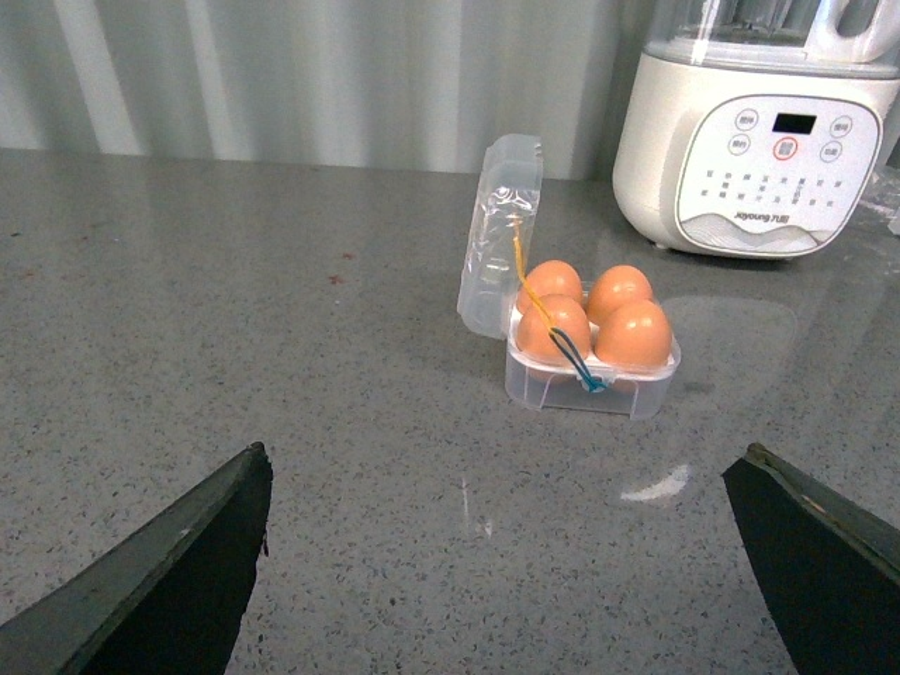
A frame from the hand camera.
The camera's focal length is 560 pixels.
### Would a 100 mm slot accommodate the egg near (x=636, y=333) widthwise? (yes/no)
yes

### Distance of the egg near (x=636, y=333) from the lens?
308 mm.

